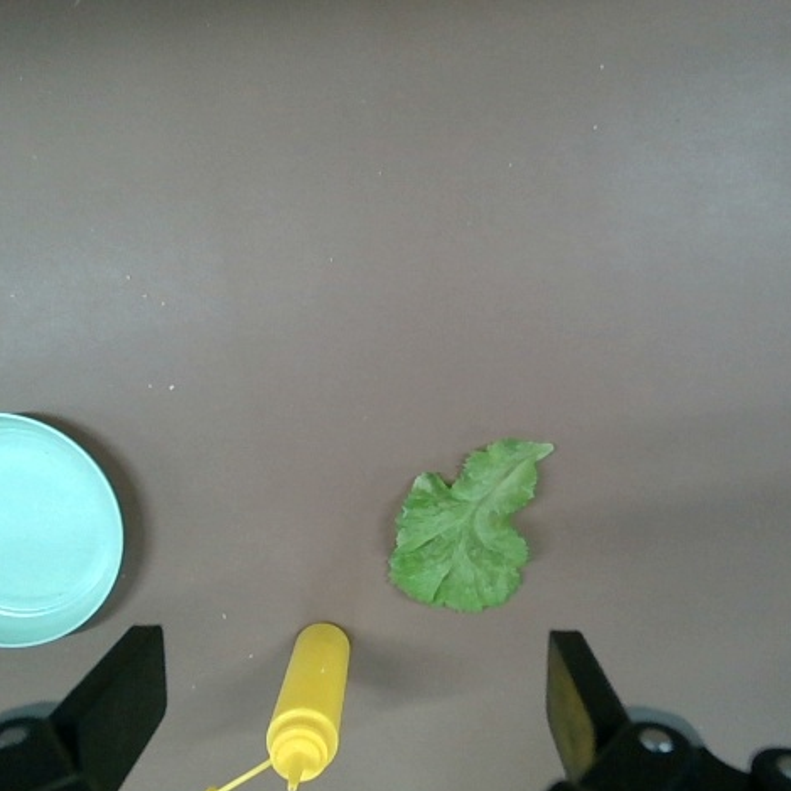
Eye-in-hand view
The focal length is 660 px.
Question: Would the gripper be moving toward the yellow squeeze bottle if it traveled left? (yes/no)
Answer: Yes

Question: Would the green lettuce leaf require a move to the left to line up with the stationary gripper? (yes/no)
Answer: Yes

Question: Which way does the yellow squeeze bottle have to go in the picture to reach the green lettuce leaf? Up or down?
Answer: up

